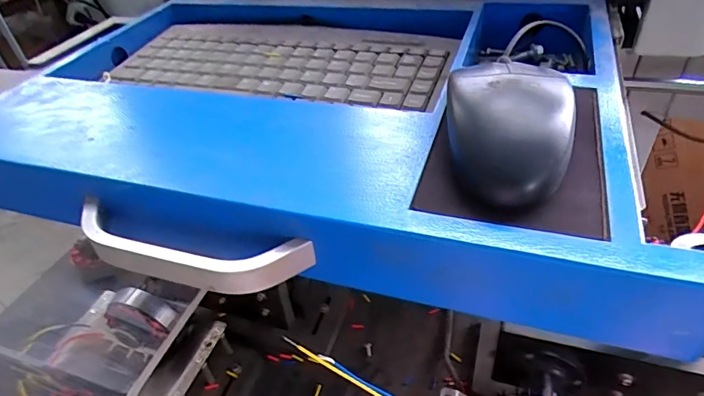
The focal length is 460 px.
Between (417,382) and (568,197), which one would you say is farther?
(417,382)

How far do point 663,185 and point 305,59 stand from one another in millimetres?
1162

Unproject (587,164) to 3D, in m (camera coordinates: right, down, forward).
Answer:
(0.112, -0.016, 0.218)

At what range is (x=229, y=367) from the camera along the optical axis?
54.1 cm

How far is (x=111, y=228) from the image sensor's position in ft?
0.844

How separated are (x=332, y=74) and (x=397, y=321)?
343 millimetres

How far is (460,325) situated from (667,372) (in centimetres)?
22.5

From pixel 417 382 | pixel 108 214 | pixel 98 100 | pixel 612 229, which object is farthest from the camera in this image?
pixel 417 382

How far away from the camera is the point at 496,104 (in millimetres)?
212

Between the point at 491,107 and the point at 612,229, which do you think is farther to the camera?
the point at 491,107

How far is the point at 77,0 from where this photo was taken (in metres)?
1.543

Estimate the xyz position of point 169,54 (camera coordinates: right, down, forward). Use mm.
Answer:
(-164, -129, 410)

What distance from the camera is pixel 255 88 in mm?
348

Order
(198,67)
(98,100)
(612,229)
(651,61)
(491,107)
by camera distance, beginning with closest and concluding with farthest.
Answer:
(612,229) → (491,107) → (98,100) → (198,67) → (651,61)

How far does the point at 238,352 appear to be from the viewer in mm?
556

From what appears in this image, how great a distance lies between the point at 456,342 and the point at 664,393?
0.215 meters

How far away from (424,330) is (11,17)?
1.780m

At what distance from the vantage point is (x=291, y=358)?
1.843 feet

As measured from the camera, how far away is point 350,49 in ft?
1.248

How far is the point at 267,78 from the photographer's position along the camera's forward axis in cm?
35.9

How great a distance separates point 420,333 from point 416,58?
13.64 inches

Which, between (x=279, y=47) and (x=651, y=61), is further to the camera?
(x=651, y=61)

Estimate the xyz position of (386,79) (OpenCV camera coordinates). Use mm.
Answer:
(26, -88, 340)
